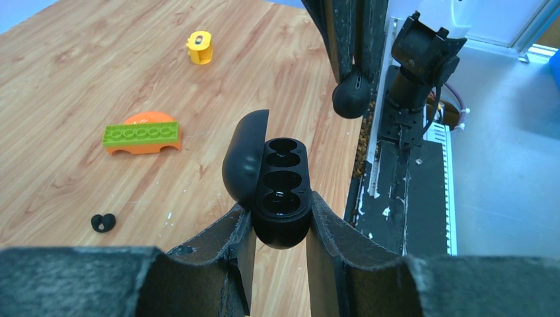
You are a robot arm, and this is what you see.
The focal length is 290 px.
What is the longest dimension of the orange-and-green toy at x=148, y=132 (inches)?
3.9 inches

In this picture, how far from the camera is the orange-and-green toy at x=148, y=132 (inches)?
15.4 inches

